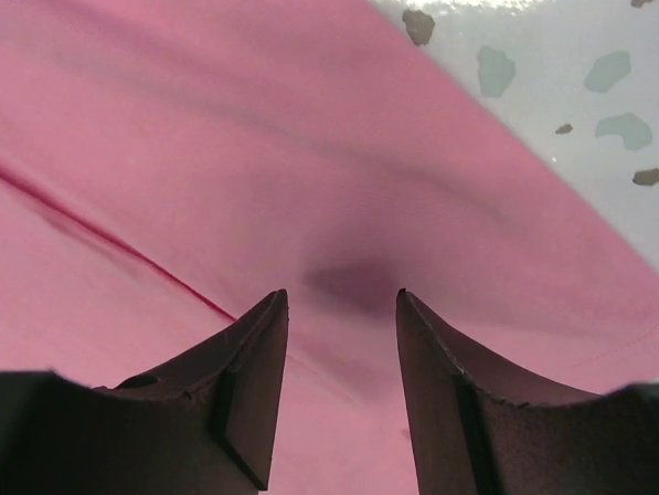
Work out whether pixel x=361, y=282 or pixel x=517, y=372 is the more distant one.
pixel x=361, y=282
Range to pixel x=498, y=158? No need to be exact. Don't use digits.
one hundred forty-five millimetres
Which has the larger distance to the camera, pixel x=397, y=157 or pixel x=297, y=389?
pixel x=297, y=389
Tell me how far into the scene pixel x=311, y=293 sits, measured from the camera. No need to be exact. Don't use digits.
one hundred seventy-three millimetres
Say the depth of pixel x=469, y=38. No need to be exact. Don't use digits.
one hundred thirty-one millimetres
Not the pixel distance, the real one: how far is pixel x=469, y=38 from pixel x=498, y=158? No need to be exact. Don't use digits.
thirty-nine millimetres
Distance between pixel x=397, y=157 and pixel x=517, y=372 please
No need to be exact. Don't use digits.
eighty-nine millimetres
